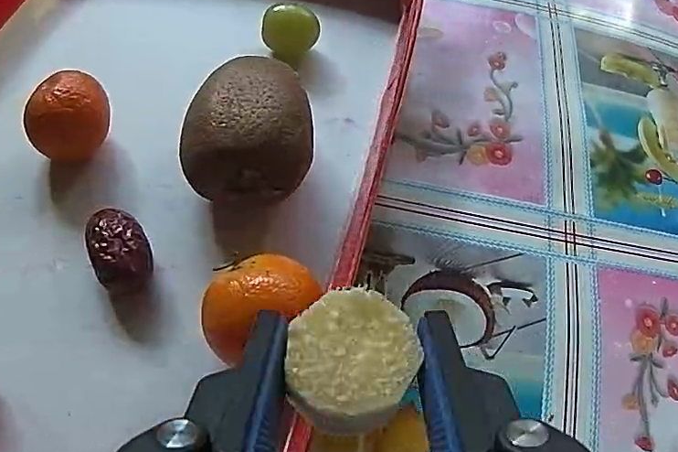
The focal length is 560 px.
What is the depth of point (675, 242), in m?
0.217
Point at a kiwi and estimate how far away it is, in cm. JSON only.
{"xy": [247, 131], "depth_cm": 17.7}
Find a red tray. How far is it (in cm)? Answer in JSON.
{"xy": [391, 103], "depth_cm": 20.3}
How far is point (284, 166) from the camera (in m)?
0.182
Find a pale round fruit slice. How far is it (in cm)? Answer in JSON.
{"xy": [352, 357], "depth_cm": 11.0}
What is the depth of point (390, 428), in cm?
16.6
